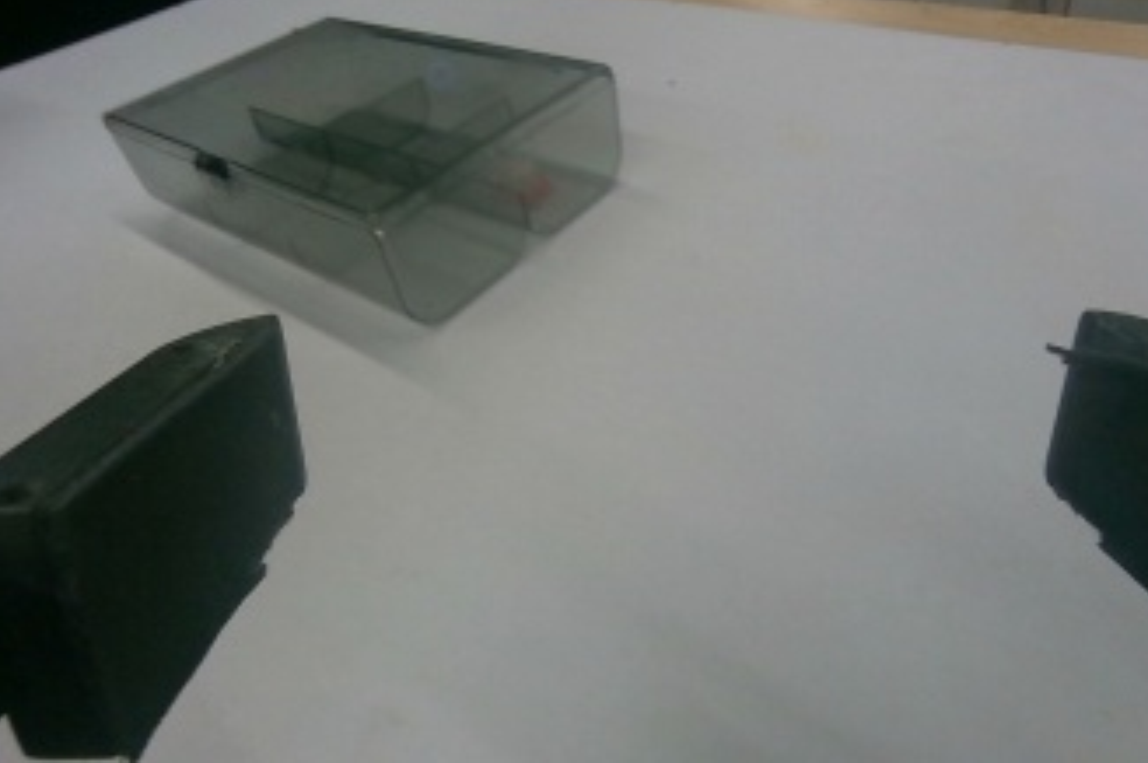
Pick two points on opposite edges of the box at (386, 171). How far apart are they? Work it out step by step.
Real span: about 20.6 cm
Endpoints: (105, 124), (588, 205)
Apparent span = sqrt((588 - 105)^2 + (205 - 124)^2) = 490 px
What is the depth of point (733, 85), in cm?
38.3
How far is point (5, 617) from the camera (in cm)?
5.6
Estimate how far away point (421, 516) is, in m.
0.204
